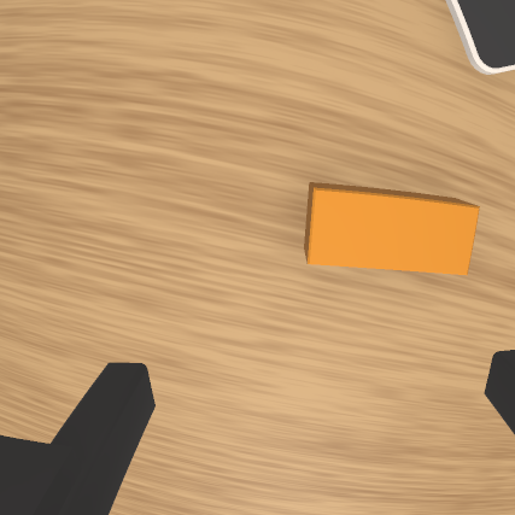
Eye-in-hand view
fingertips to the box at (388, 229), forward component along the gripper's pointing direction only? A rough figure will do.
5 cm
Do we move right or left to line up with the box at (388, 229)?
Right
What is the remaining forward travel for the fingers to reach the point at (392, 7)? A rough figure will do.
8 cm
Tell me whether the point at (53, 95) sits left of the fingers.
Yes
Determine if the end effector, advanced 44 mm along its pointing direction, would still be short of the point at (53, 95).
Yes
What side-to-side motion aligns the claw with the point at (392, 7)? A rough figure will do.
Right 4 cm
